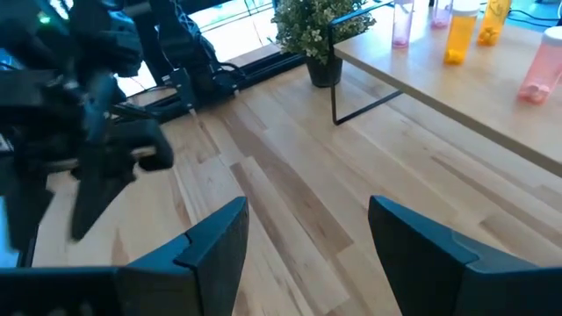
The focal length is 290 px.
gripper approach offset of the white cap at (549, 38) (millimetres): 155
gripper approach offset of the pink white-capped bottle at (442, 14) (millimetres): 350
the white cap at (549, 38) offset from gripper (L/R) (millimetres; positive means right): 202
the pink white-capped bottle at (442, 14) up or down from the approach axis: up
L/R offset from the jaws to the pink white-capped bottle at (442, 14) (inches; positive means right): 8.2
